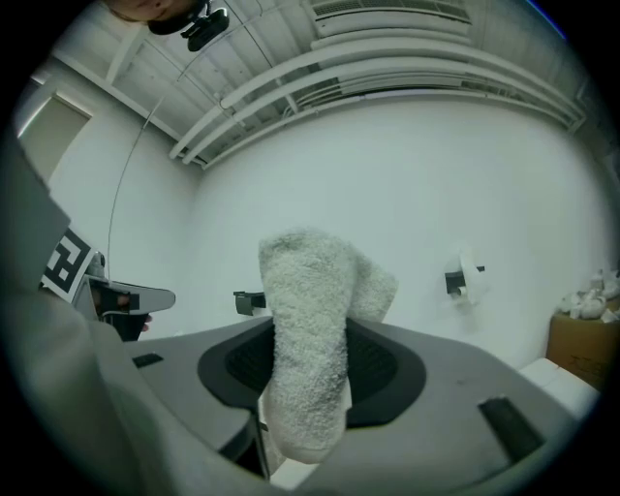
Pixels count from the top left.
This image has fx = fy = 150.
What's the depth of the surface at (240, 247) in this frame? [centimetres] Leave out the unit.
107.0
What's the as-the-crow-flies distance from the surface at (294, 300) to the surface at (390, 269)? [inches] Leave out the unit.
28.7
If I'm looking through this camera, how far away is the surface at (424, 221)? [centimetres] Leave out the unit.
66.0
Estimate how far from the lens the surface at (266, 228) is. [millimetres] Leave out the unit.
1017
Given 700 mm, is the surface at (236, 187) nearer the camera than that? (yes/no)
No.
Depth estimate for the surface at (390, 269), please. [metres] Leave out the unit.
0.677
